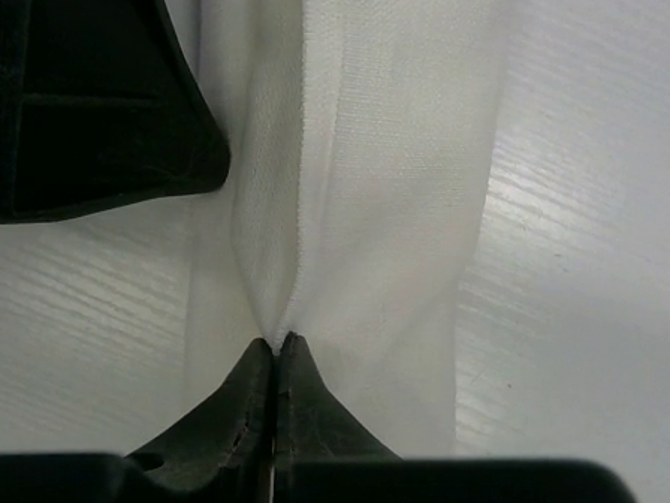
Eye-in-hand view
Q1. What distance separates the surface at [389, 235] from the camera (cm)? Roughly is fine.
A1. 17 centimetres

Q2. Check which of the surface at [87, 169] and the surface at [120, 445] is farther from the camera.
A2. The surface at [120, 445]

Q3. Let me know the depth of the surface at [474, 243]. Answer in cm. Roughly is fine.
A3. 19 centimetres

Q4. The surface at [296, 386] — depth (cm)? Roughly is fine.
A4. 10 centimetres

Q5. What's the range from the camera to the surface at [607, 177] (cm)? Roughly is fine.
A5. 20 centimetres

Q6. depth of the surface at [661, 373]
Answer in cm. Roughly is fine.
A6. 21 centimetres

